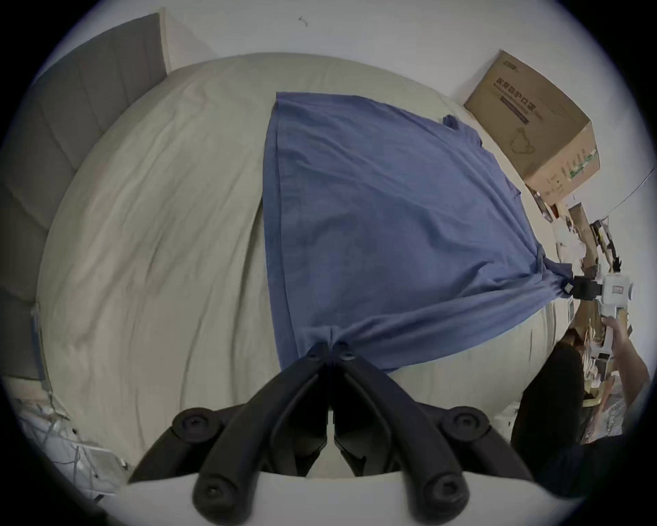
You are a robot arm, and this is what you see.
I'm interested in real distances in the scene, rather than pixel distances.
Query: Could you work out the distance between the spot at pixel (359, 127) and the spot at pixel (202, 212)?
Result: 261 mm
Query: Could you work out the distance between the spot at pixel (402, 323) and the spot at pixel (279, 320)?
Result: 111 mm
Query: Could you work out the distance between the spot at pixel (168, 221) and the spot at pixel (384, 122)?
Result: 367 mm
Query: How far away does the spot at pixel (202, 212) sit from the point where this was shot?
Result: 173 mm
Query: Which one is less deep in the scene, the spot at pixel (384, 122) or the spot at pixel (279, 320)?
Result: the spot at pixel (279, 320)
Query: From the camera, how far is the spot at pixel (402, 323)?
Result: 167 mm
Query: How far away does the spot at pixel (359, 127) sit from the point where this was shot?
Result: 261 mm
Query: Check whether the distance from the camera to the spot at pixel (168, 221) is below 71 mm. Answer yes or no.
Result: no
